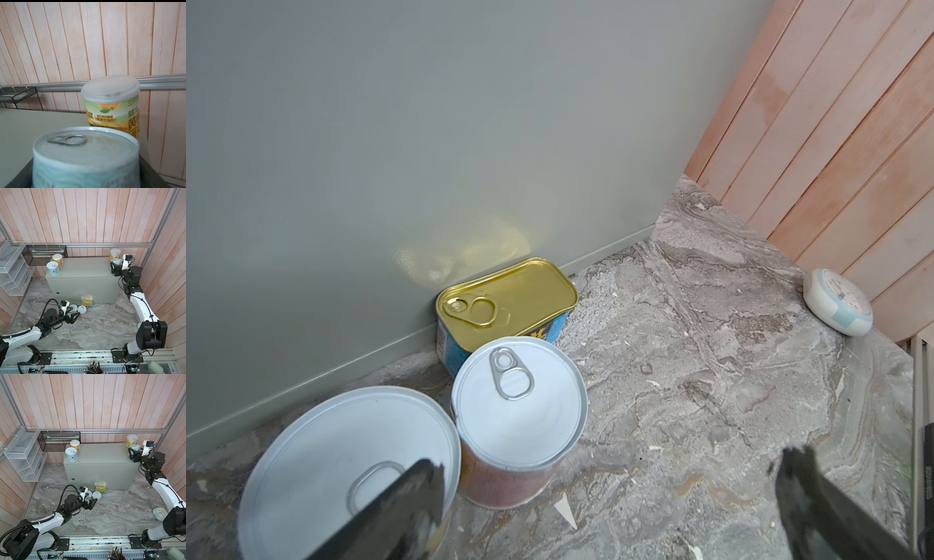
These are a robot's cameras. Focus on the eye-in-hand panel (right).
**Question:** Is the gap between the fingertips and the pink-labelled pull-tab can at (518, 412) smaller than 4.8 centimetres?
A: No
B: Yes
**Answer:** A

**Question:** Tell me if the gold-topped rectangular tin at (505, 302) is further right than the fingers.
A: Yes
B: No
**Answer:** B

**Question:** Estimate how far from the lens the gold-topped rectangular tin at (505, 302) is.
A: 12.4 centimetres
B: 24.7 centimetres
C: 49.0 centimetres
D: 97.3 centimetres
**Answer:** B

